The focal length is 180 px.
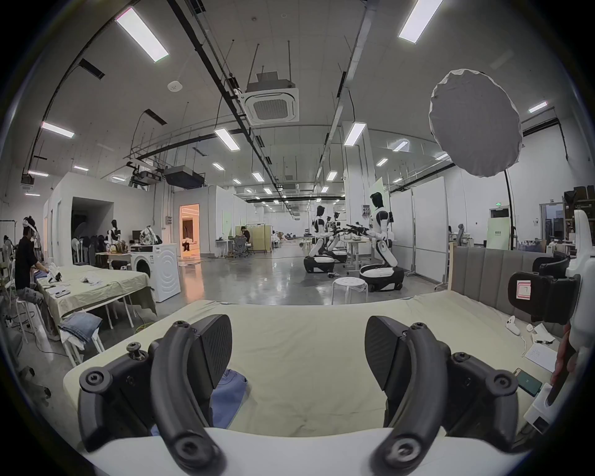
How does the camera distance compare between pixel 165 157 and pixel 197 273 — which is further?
pixel 165 157

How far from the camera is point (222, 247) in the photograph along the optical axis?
286.25 inches

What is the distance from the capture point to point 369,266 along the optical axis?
9.334 ft

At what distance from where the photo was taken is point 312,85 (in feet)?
12.827

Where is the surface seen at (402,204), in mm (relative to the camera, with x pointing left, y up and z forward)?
(-2416, 799, 3581)

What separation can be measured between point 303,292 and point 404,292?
1.647 metres

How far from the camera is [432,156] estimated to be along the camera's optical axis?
6.456 meters

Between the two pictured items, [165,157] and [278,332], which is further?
[165,157]

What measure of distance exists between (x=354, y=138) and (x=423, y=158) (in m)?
6.101

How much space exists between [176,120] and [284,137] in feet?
15.122

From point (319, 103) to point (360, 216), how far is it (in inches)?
169.00

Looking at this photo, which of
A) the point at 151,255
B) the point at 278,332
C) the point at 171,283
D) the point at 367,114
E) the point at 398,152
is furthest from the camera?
the point at 398,152

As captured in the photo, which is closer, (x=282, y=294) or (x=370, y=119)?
(x=282, y=294)

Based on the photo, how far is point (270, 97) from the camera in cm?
238.3

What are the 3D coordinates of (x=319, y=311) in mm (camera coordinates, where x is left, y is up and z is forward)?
(-132, -446, 1015)

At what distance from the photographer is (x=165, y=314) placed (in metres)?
1.658

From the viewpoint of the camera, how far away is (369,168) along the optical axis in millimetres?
6036

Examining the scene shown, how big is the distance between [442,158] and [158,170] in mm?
13147

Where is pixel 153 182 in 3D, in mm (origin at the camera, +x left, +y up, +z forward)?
(6306, 2463, 5780)

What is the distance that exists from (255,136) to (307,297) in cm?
718.2

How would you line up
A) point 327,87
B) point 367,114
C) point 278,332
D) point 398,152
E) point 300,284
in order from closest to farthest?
point 278,332 → point 300,284 → point 327,87 → point 367,114 → point 398,152

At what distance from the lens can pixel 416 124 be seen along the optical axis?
502.8 centimetres

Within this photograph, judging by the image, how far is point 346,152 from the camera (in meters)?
6.116
